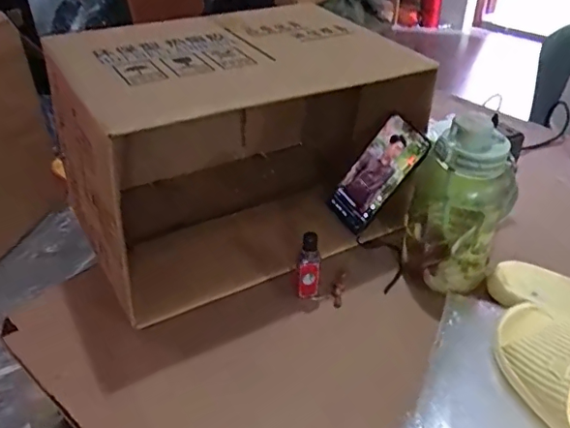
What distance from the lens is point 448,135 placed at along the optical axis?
58.2 cm

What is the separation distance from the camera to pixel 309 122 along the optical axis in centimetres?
90.3

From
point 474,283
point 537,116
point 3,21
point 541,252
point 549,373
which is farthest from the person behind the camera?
point 537,116

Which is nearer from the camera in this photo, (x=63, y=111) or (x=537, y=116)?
(x=63, y=111)

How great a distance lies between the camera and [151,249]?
71.2 centimetres

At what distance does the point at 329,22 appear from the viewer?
0.778 metres

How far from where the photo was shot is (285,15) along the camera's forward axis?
0.737 meters

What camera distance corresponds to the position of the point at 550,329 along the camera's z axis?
545mm

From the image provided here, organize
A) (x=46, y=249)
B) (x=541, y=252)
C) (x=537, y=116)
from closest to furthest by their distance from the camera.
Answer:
(x=541, y=252) → (x=537, y=116) → (x=46, y=249)

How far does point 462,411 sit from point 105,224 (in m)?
0.420

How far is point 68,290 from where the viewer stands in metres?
0.638

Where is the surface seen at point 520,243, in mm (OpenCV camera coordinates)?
(325, 41, 741)

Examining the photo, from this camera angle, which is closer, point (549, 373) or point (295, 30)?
point (549, 373)

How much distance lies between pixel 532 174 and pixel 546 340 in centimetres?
38.7

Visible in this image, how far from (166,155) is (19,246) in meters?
1.352

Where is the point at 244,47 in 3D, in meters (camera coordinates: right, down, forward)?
(-0.048, -0.195, 0.641)

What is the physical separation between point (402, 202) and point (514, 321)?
0.207 m

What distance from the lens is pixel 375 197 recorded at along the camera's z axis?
0.711m

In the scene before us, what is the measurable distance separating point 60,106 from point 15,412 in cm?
101.0

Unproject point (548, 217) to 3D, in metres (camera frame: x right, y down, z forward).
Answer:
(0.378, 0.005, 0.770)

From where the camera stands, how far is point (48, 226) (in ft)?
6.252

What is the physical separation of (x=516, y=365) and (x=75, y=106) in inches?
21.20
